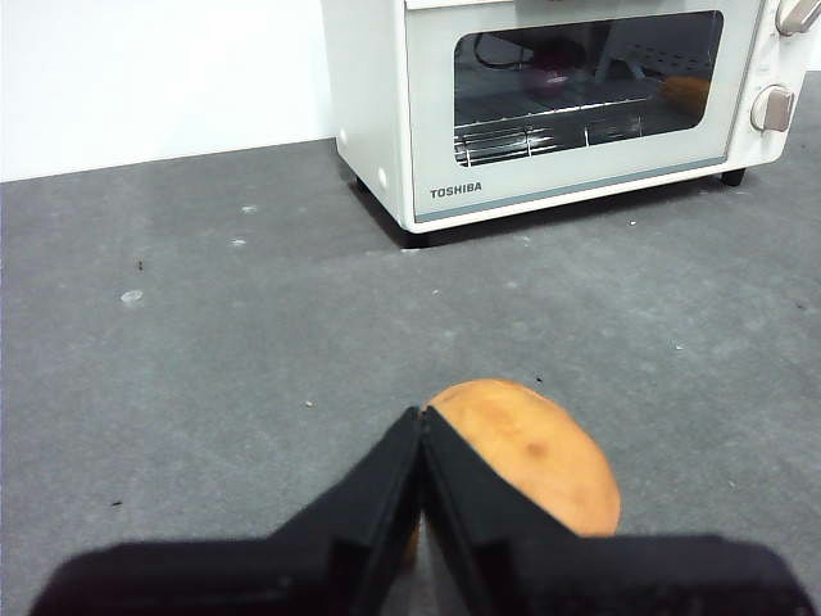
Moving straight along its axis, the tool tip reaches the level of the oven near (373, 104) after 35.4 centimetres.
Relative to where the jaws point in the wrist view, the oven is 6.1 centimetres up.
In this image, the oven sits on the gripper's left.
